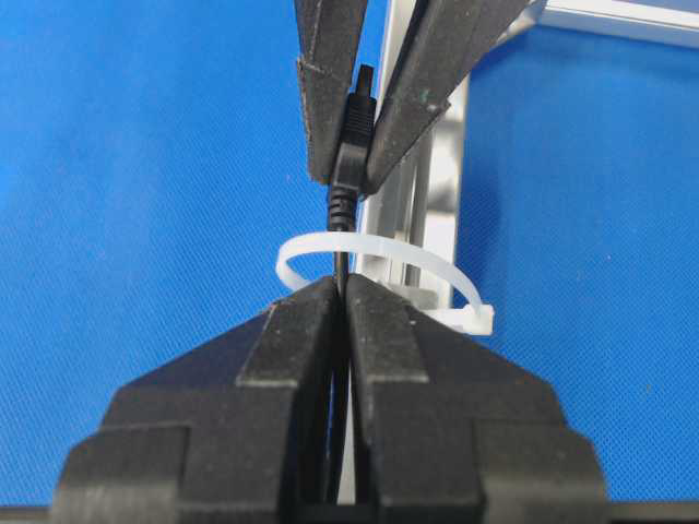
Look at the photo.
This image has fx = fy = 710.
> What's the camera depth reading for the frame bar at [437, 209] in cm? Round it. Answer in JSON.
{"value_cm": 22}
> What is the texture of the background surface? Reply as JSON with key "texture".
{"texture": "fine woven"}
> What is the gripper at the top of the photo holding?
A slim black cable-like piece
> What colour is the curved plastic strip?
White
